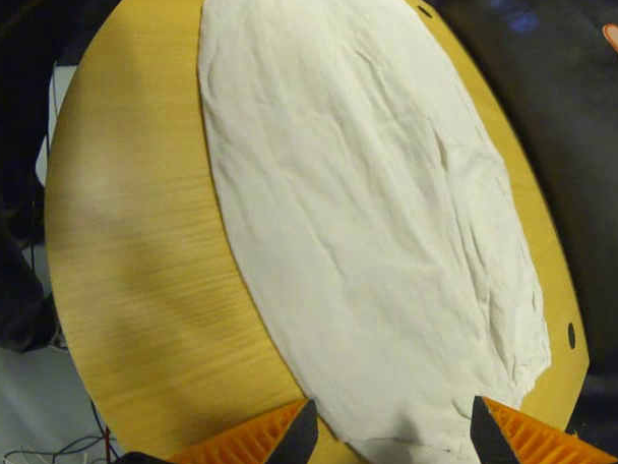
The camera is separated from the trousers @ (373, 208) by 19.6cm.
The camera is separated from the spot at (412, 284) by 18.9cm.
The camera is separated from the spot at (459, 277) by 21.9cm.
The camera is separated from the spot at (181, 225) by 13.9cm.
The camera is separated from the spot at (303, 270) by 16.2cm.
The camera is separated from the spot at (348, 51) by 24.6cm.
Along the camera's viewing axis, the spot at (319, 420) is 13.8cm out.
In camera coordinates, the spot at (520, 354) has a depth of 24.2cm.
